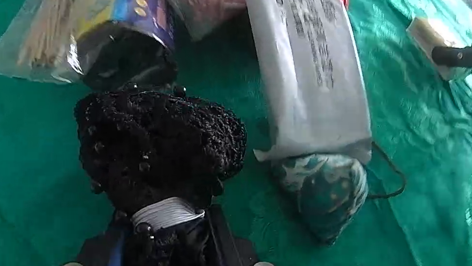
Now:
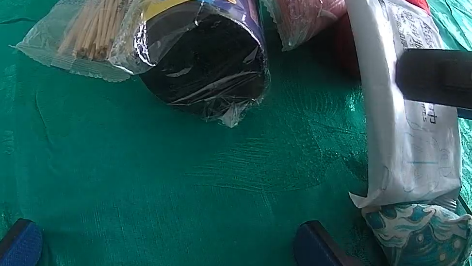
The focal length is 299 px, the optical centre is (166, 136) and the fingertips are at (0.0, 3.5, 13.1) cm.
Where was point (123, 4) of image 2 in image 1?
[66, 15]
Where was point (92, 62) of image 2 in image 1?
[45, 69]
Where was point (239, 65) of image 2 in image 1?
[152, 62]
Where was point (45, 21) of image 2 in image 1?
[4, 38]
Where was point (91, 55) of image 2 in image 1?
[44, 63]
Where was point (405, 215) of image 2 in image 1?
[303, 164]
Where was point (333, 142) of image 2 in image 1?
[246, 109]
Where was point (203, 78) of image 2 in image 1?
[126, 74]
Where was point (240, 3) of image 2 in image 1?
[149, 12]
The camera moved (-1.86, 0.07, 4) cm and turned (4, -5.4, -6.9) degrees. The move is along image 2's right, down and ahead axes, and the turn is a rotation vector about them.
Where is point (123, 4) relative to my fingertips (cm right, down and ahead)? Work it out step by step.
Match in image 1: (66, 15)
Lens distortion: too large to triangulate
Estimated depth ~ 17.9 cm
Right of the camera ~ -2.8 cm
Down from the camera ~ -8.5 cm
From the fingertips = (right, down, depth) - fingertips = (-2.8, -8.5, 17.9) - (0.0, 3.5, 13.1) = (-2.8, -12.0, 4.8) cm
Between the fingers? no
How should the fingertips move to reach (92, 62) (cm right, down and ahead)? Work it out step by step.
Match in image 1: (45, 69)
Lens distortion: too large to triangulate
Estimated depth ~ 15.8 cm
Right of the camera ~ -4.1 cm
Down from the camera ~ -4.1 cm
From the fingertips = (right, down, depth) - fingertips = (-4.1, -4.1, 15.8) - (0.0, 3.5, 13.1) = (-4.1, -7.6, 2.7) cm
Between the fingers? no
